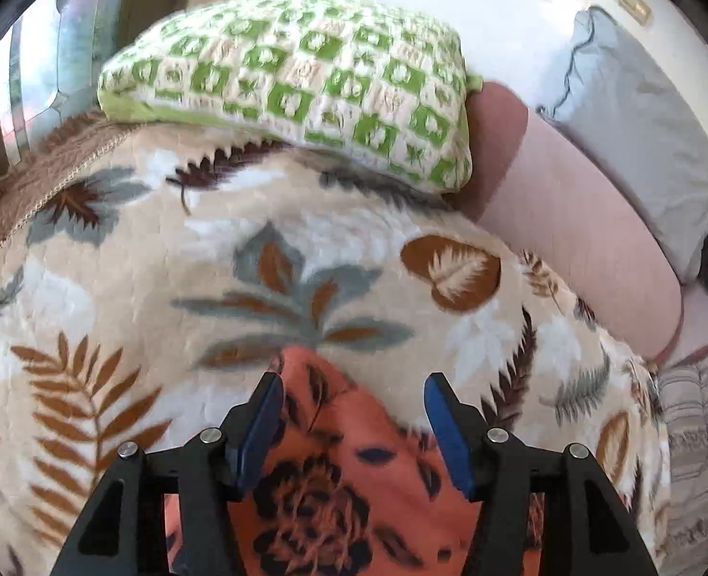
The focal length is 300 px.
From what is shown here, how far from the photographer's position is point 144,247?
19.6 centimetres

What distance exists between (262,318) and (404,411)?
0.124 m

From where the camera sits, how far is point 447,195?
454mm

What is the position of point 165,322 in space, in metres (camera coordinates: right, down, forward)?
(-0.129, 0.022, 0.170)

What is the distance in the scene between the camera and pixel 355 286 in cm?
25.3

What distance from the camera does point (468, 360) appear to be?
253mm

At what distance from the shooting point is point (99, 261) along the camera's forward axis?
0.171 m

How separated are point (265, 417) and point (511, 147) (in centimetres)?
52.2

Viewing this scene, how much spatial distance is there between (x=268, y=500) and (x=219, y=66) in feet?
1.341

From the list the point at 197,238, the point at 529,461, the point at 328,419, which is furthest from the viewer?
the point at 197,238

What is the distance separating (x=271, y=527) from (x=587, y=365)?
0.455 metres

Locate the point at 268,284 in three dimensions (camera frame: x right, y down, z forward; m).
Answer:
(-0.066, -0.003, 0.221)

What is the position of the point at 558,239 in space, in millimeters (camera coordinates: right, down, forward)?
(378, -94, 443)

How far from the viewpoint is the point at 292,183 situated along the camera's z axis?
29.9 cm

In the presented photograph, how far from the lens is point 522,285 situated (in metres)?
0.369

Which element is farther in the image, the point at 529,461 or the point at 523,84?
the point at 523,84

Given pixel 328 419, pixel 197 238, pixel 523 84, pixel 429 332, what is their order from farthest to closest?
pixel 523 84, pixel 429 332, pixel 197 238, pixel 328 419

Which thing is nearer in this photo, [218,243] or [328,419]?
[328,419]

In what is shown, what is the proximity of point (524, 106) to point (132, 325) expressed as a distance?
0.716 meters

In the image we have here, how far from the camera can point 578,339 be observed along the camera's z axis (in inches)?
14.04

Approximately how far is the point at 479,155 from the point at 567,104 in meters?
0.284

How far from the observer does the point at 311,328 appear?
0.698ft

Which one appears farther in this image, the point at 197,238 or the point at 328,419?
the point at 197,238
